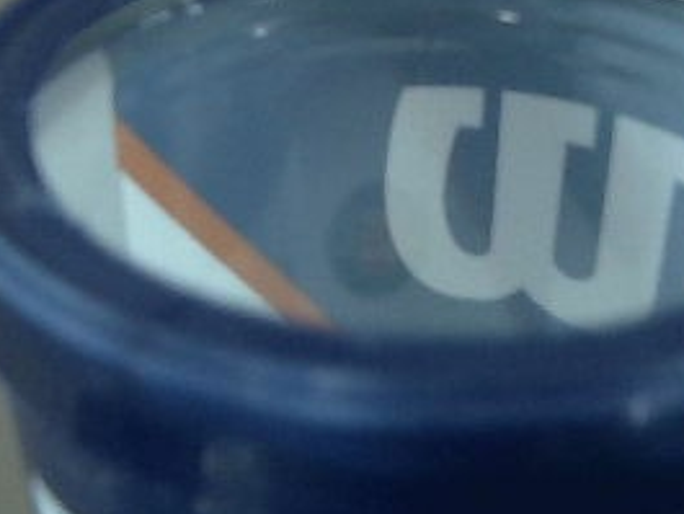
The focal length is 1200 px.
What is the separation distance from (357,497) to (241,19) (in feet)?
0.364

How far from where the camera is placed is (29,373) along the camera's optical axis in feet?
0.581

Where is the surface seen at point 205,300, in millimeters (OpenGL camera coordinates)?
(-19, -6, -166)

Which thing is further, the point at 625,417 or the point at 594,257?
the point at 594,257

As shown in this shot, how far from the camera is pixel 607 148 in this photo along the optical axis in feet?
0.682

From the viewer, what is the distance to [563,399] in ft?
0.494

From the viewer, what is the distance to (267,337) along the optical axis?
0.154 meters

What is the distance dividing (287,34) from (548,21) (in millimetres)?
49

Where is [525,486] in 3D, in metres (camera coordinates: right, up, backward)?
(0.022, -0.027, -0.145)

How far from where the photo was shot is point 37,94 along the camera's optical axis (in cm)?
20.9

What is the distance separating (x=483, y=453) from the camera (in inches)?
5.64

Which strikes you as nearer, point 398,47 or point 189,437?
point 189,437

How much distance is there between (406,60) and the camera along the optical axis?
0.704 ft

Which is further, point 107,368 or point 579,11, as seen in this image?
point 579,11

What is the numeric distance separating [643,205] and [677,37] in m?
0.030

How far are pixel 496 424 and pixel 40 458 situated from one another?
73 millimetres

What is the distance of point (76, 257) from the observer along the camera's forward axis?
0.583 ft

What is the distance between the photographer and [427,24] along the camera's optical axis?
0.212 m

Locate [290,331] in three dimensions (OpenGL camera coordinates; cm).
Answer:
(-0.7, -0.9, -15.4)

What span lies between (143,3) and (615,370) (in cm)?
11.7

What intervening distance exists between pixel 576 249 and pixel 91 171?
0.085 meters
